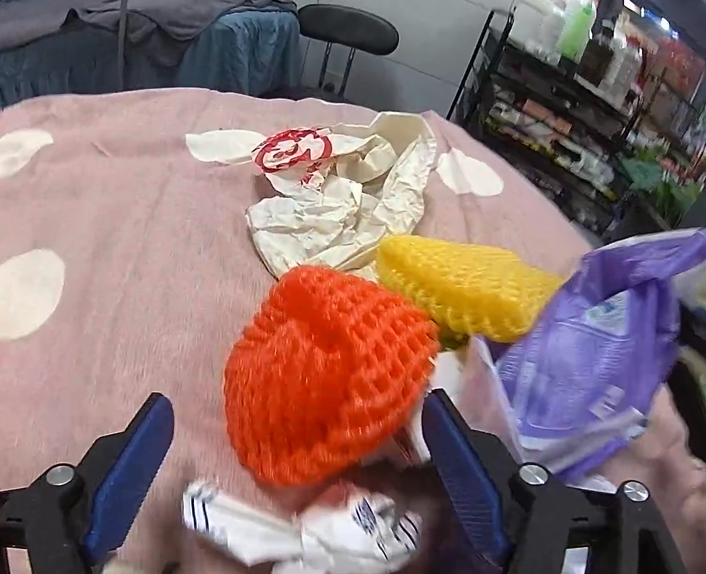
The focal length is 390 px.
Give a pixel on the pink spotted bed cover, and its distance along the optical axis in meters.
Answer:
(93,247), 0.190 meters

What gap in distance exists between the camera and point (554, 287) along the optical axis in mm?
182

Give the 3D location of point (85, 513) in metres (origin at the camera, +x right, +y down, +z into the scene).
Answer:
(-0.051, 0.045, 0.054)

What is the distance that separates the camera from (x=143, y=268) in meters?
0.188

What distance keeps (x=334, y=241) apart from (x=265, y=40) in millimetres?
877

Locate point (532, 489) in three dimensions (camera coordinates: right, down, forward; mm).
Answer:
(39, 41, 68)

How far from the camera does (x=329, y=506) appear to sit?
11.7 centimetres

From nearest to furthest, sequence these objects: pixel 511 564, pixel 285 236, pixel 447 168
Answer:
pixel 511 564 → pixel 285 236 → pixel 447 168

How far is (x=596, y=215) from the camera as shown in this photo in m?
0.695

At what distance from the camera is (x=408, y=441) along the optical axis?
13.2 cm

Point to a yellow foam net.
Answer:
(464, 286)

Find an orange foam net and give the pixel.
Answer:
(329, 375)

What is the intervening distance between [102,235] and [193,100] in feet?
0.639

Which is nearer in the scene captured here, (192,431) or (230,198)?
(192,431)

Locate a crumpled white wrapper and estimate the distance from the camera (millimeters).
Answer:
[304, 535], 105 millimeters

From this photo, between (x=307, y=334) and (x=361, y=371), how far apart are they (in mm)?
23

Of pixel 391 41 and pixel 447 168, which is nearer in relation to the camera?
pixel 447 168

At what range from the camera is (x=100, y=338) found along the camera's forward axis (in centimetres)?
15.7

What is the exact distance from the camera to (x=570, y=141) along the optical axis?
63.7cm

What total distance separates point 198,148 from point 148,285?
128mm

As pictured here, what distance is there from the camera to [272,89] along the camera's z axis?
1.017 m
